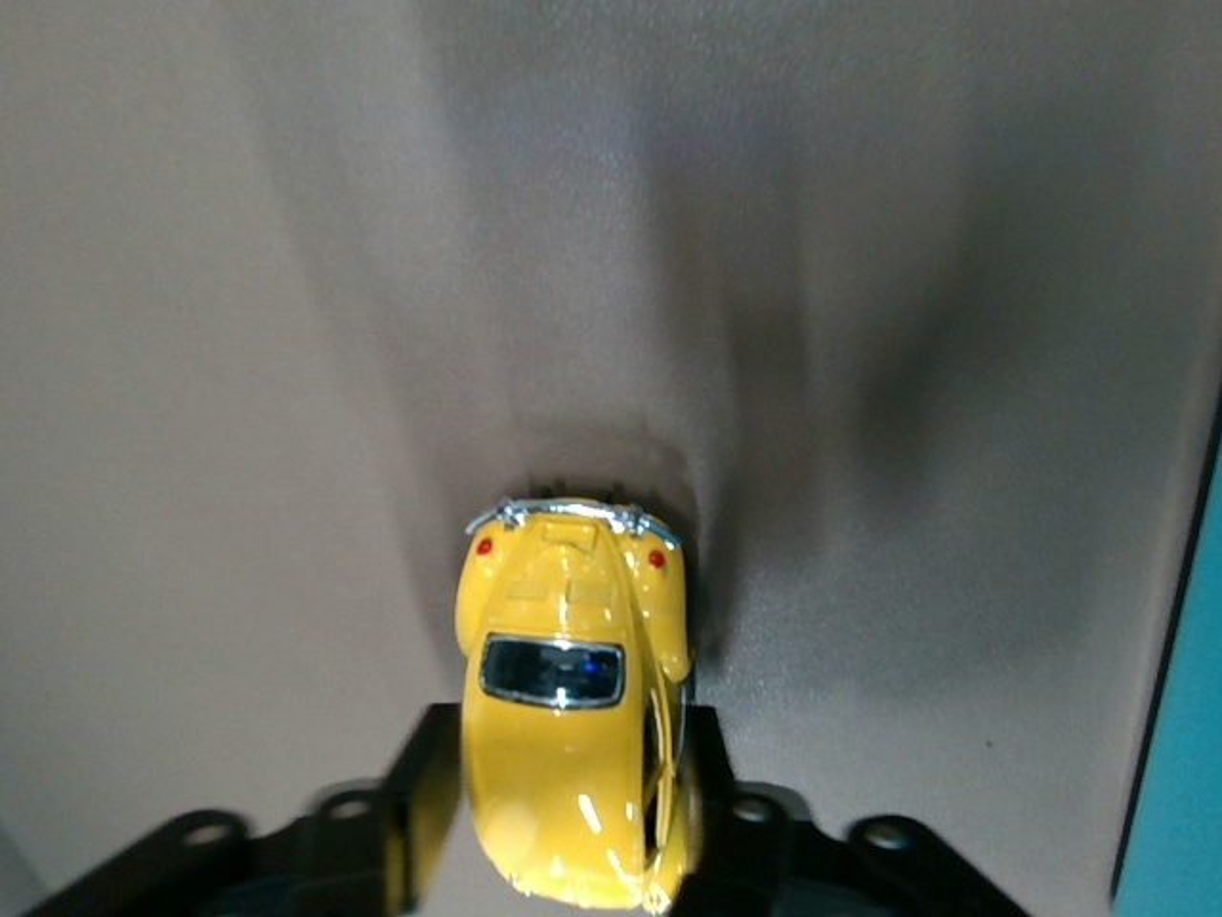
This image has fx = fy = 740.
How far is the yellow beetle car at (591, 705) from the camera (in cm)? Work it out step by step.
Physical size: about 4.2 cm
Opposite edges: (463, 709), (684, 703)
Apparent size = sqrt((684 - 463)^2 + (709 - 703)^2) = 221 px
Depth = focal length * physical size / apparent size = 740 * 4.2 / 221 = 14.1 cm
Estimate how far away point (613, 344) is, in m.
0.132
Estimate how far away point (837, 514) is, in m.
0.141
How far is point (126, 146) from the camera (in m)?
0.131
